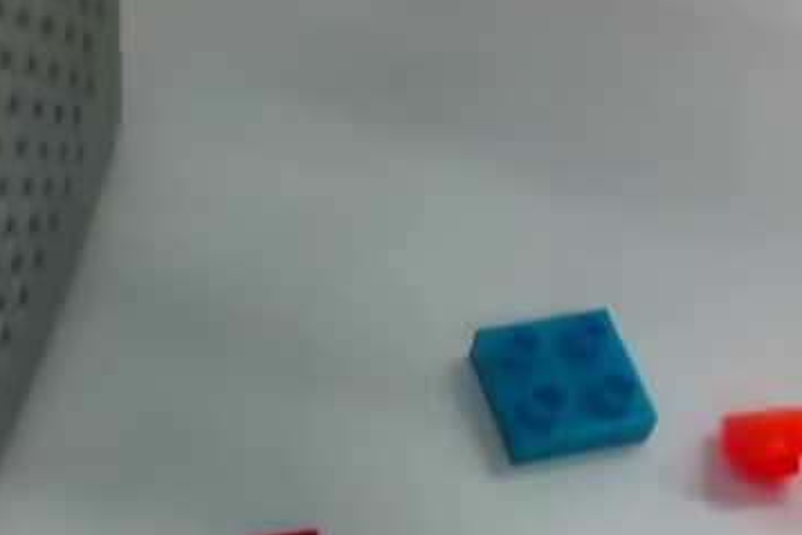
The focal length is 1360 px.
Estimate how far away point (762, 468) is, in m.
0.289
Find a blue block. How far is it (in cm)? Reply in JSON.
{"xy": [560, 381], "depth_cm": 29.7}
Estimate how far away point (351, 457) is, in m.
0.294
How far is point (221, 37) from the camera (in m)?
0.365
